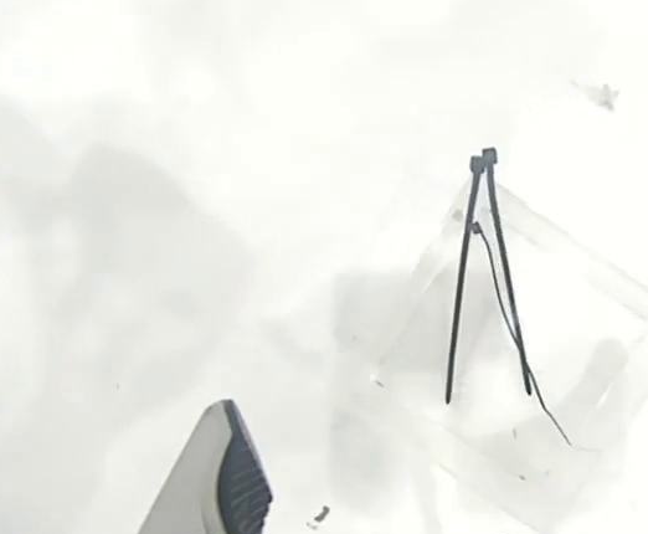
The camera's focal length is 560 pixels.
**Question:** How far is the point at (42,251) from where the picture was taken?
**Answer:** 27.6 centimetres

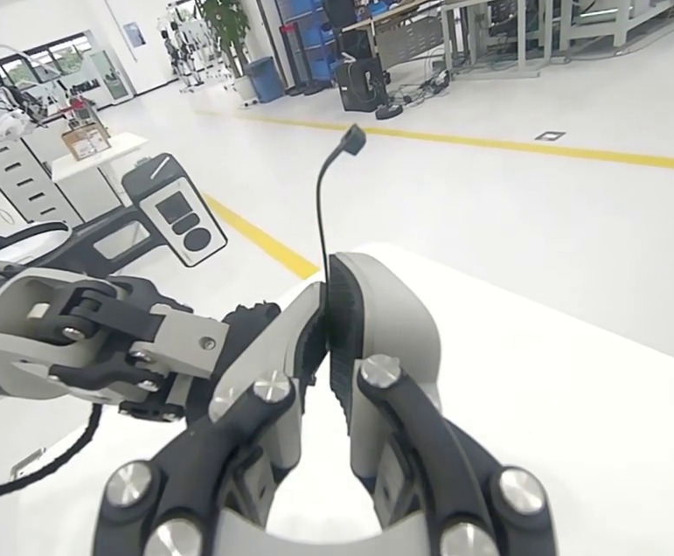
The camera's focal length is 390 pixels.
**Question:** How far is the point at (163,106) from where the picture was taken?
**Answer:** 577.8 centimetres

